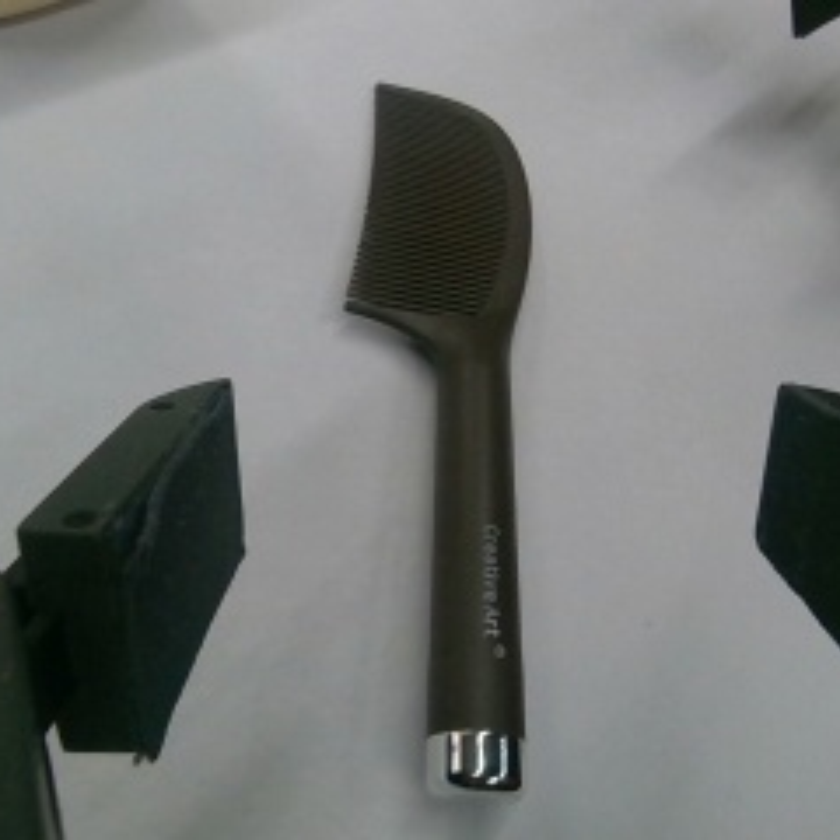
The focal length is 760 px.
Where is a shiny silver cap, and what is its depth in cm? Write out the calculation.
Location: (477, 754)
Opposite edges: (428, 764), (519, 764)
Size in the image = 519 − 428 = 91 px
Physical size ≈ 1.6 cm
Depth = focal length × physical size / size in the image = 760 × 1.6 / 91 = 13.4 cm
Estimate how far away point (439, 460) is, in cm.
17.9
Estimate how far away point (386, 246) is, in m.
0.216
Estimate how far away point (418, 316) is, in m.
0.202
